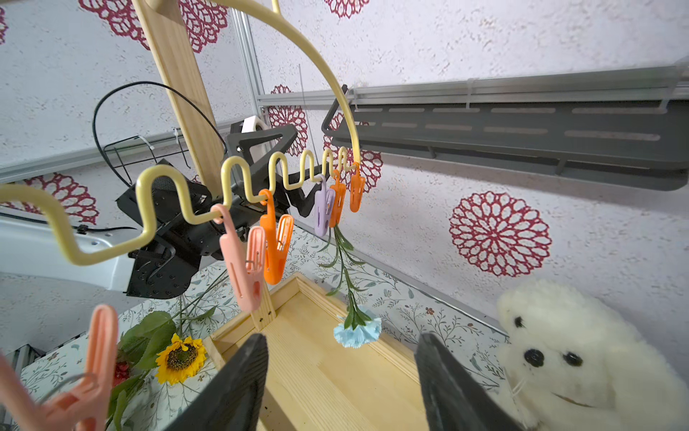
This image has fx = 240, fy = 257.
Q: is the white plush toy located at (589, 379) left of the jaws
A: no
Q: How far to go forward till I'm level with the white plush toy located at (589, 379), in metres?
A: about 0.085 m
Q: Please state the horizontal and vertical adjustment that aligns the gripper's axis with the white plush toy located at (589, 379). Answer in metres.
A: 0.248 m right / 0.161 m down
